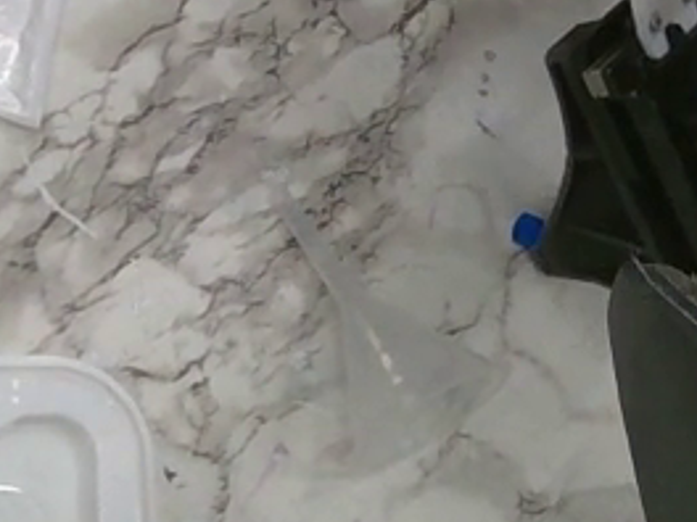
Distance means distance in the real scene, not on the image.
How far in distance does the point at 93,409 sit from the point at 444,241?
0.157 metres

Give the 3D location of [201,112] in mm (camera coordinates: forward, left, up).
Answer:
(416, 54, 55)

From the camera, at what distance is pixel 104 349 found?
0.376m

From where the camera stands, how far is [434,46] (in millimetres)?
472

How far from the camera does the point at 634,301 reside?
142 millimetres

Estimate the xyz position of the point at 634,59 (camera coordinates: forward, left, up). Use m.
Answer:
(0.338, -0.086, 0.061)

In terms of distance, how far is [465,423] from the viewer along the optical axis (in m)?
0.426

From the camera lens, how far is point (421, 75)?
1.524 ft

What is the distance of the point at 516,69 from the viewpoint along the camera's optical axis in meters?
0.488

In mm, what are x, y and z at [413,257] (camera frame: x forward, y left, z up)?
(437, -25, 2)

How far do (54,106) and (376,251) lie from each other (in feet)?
0.422

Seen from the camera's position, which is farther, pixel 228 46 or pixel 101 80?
pixel 228 46

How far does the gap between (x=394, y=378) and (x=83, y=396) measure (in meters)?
0.118

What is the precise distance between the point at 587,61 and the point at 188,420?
6.79 inches

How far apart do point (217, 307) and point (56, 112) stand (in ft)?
0.287

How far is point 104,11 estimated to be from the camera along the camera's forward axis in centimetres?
41.1

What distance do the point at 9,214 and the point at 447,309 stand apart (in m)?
0.165

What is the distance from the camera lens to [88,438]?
350mm

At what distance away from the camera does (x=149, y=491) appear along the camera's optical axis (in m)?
0.356
